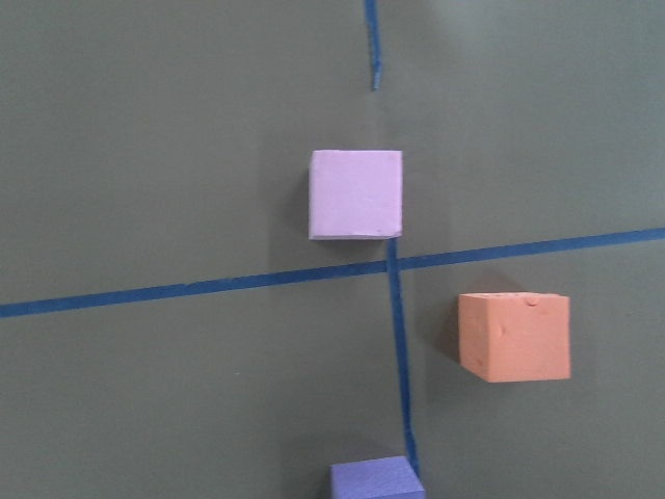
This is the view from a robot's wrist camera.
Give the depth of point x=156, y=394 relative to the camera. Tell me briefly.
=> About 375 mm from the camera.
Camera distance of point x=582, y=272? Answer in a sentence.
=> The camera is 413 mm from point x=582, y=272.
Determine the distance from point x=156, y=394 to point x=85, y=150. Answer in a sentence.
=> I'd say 197 mm.
